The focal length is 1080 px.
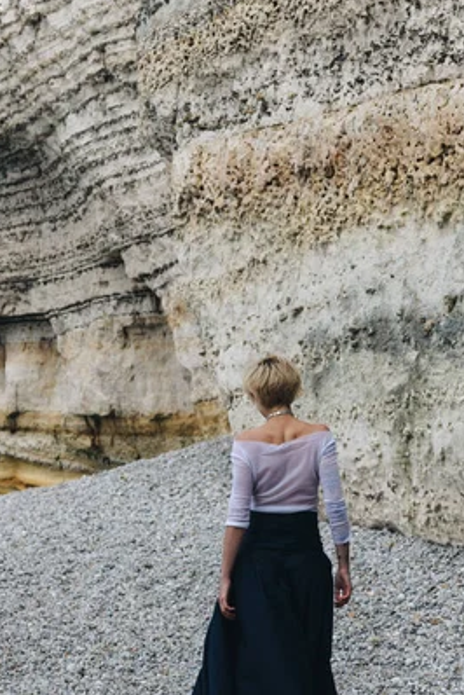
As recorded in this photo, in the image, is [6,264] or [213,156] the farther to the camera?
[6,264]

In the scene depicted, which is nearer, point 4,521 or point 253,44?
point 253,44

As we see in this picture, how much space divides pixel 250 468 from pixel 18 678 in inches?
105

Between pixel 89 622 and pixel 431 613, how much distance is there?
216 centimetres

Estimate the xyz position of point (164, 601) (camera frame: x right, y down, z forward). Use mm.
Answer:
(-449, 1693, 7121)

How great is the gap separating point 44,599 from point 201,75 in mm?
4407

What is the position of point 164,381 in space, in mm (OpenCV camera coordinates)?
(-930, 473, 14942)

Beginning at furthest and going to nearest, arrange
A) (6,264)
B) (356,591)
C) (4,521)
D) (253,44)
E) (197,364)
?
(6,264) > (197,364) > (4,521) > (253,44) > (356,591)

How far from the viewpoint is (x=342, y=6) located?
7.73m

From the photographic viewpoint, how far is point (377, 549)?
24.3 ft

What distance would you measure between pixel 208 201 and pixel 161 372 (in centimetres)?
621

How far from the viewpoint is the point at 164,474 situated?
36.1 ft

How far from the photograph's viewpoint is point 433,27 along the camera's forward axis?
7054 millimetres

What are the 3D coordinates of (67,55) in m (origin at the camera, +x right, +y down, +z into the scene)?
(-2.02, -3.58, 13.49)

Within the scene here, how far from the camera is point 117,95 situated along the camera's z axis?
513 inches

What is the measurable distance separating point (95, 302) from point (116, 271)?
74 centimetres

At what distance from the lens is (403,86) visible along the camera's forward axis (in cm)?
729

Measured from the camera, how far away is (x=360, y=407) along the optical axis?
779cm

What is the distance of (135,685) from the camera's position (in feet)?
18.9

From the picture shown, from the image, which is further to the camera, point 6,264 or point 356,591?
point 6,264

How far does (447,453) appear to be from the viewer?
22.9 ft

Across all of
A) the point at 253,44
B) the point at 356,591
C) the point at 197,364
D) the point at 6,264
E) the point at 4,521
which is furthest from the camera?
the point at 6,264

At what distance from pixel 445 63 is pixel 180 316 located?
7040 millimetres
